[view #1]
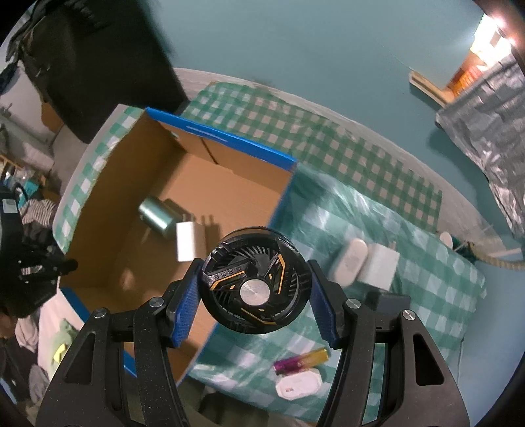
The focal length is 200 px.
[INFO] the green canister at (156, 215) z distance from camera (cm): 26.4
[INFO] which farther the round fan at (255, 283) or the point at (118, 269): point at (118, 269)
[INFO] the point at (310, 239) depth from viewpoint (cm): 28.2
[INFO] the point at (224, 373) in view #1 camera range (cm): 24.0
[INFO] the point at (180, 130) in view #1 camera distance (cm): 25.2
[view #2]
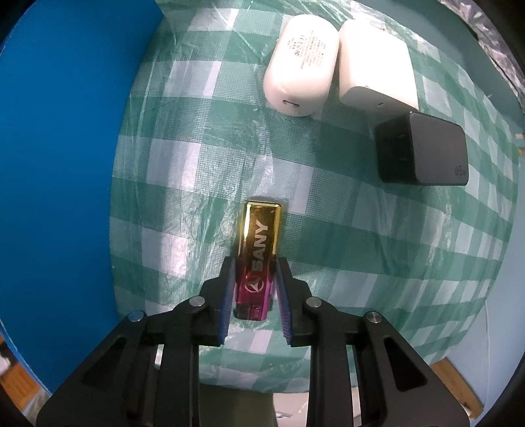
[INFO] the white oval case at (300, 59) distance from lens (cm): 8.1
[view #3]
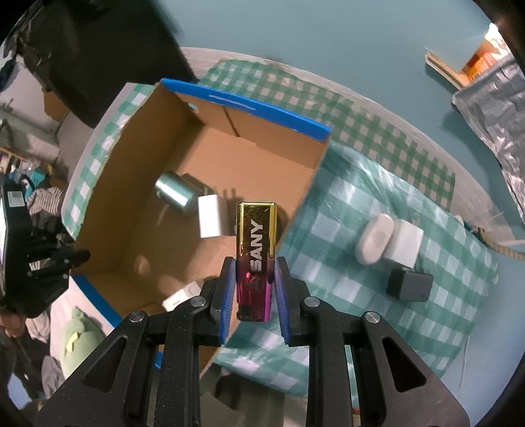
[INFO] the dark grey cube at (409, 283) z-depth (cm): 20.1
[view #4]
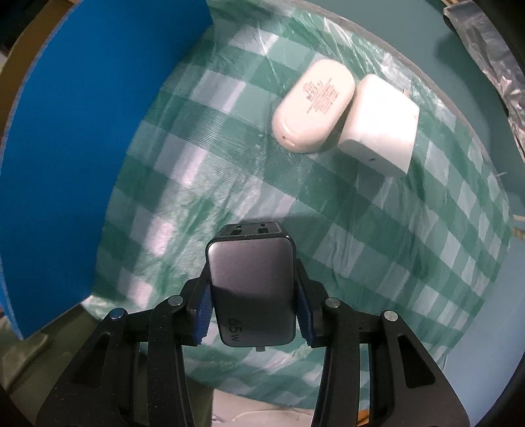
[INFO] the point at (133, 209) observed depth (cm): 14.4
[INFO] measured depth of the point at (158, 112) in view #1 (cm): 22.6
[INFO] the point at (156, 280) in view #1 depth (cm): 28.3
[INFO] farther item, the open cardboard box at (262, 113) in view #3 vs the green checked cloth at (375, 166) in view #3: green checked cloth
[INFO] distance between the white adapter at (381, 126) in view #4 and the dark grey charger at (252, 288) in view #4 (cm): 12.3
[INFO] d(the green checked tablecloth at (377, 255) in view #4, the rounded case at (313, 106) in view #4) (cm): 12.2
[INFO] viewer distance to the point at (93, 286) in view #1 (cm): 25.5
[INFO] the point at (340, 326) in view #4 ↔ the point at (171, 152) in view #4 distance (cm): 14.9
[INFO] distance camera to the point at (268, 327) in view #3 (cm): 25.5
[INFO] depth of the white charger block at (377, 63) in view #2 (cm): 7.7
